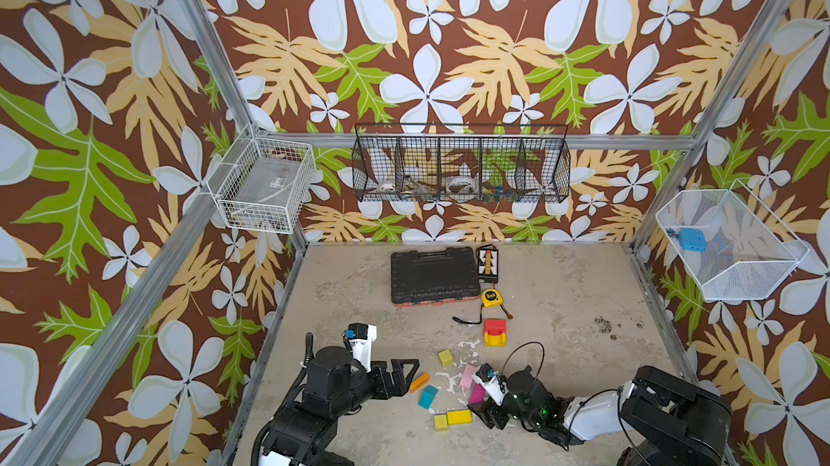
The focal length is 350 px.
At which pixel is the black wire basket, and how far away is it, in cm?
(399, 163), 98.8 cm
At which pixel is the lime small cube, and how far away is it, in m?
(441, 421), 0.835 m
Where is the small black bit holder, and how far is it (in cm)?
(487, 259), 116.1 cm
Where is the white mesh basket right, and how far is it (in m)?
(749, 253), 0.788 m
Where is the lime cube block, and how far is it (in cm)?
(445, 356), 93.5 cm
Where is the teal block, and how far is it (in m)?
(428, 393), 0.878 m
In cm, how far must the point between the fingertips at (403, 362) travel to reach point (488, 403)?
21.8
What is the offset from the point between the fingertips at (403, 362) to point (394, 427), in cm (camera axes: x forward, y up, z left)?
11.0, -18.4, 3.7
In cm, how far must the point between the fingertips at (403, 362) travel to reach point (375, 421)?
22.3
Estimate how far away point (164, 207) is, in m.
0.663
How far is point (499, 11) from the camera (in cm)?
73.3
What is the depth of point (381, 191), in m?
0.961
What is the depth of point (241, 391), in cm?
93.4
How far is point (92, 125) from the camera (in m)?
0.525
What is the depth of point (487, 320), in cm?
102.4
